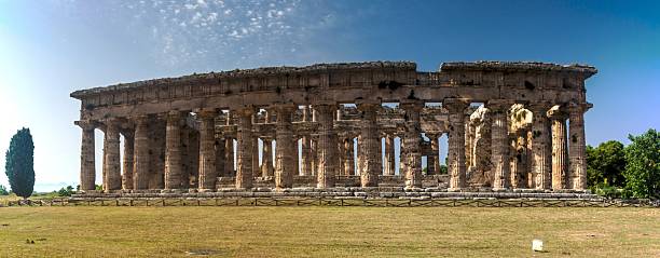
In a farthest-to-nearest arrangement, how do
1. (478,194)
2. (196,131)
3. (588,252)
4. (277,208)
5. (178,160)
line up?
(196,131)
(178,160)
(478,194)
(277,208)
(588,252)

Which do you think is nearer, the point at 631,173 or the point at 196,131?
the point at 631,173

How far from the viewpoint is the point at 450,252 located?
743 inches

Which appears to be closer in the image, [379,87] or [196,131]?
[379,87]

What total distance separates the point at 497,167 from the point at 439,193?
6325mm

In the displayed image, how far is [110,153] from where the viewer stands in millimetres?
57312

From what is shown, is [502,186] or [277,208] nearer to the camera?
[277,208]

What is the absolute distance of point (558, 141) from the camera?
48.4 m

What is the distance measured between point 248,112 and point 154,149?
13976 millimetres

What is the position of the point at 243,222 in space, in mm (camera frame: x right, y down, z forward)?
(-4253, 4596, 27922)

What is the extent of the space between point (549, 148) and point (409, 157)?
12170mm

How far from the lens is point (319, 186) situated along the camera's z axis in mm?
48031

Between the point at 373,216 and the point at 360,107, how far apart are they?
19177 millimetres

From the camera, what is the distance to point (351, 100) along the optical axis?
48.0 metres

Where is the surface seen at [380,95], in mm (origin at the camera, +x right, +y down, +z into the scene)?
(4190, -2793, 47625)

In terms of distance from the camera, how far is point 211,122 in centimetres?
5288

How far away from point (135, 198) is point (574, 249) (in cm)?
4089

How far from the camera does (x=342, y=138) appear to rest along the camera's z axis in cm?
6944

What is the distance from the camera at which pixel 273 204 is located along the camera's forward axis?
39.3 m

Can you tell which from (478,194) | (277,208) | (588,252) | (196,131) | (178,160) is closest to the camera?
(588,252)

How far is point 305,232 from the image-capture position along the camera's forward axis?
79.2 feet

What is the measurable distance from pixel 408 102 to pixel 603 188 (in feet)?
116

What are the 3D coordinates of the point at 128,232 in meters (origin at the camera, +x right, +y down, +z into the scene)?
(-8.77, 4.51, 24.84)
